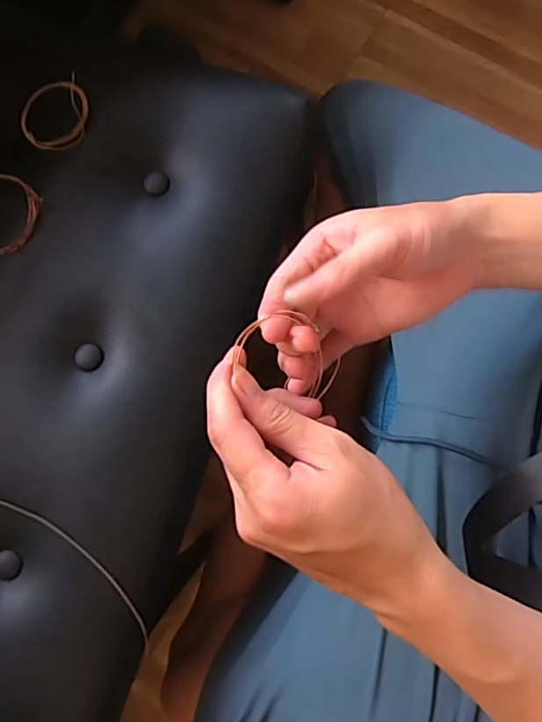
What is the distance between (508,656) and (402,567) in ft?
0.23

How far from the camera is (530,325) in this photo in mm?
385

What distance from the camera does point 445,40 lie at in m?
0.97

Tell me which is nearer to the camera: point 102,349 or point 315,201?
point 102,349

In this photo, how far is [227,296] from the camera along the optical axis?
423 millimetres

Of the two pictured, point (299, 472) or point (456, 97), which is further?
point (456, 97)

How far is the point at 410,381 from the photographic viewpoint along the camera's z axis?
1.458 feet

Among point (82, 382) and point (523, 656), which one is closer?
point (523, 656)

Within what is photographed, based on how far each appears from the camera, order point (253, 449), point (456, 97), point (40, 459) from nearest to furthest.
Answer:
point (253, 449), point (40, 459), point (456, 97)

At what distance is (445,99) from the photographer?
0.96 metres

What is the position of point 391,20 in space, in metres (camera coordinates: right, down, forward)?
(0.240, -0.678, 0.985)

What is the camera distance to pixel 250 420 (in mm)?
257

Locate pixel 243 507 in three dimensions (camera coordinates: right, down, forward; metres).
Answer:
(-0.012, 0.067, 0.251)

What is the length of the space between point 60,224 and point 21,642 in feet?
1.00

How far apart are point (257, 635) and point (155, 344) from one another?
0.27 meters

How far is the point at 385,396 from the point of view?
53.0 centimetres

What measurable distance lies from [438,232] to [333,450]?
0.417 ft

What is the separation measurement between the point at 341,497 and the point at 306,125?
12.66 inches

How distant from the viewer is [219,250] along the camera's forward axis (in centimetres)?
42.3

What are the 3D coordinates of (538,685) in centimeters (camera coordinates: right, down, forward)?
(13.2, 15.9, 26.7)

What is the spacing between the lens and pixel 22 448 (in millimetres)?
410

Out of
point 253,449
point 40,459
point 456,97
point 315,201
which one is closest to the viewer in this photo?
point 253,449

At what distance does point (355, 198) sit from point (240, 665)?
1.443ft
